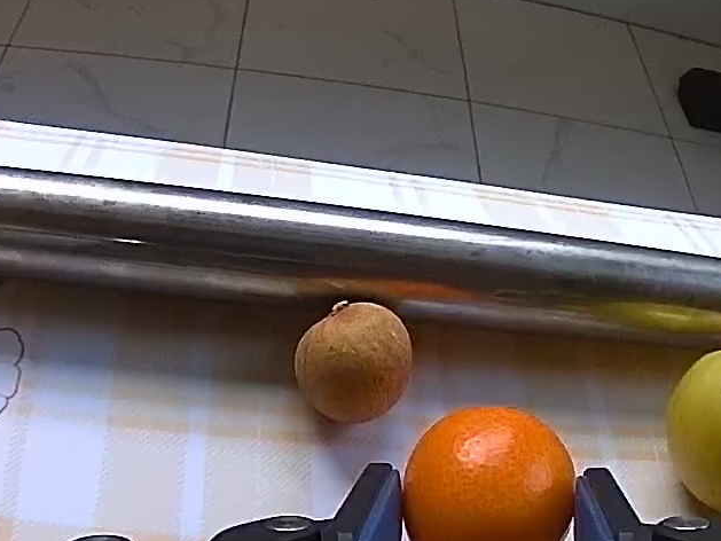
Q: Is the brown round fruit located at 354,362 less wide than 10 millimeters?
(A) Yes
(B) No
A: B
Q: The long metal pole located at 268,241 stays where it is. Does the brown round fruit located at 354,362 need to move up or down in the image to get there?
(A) up
(B) down
A: A
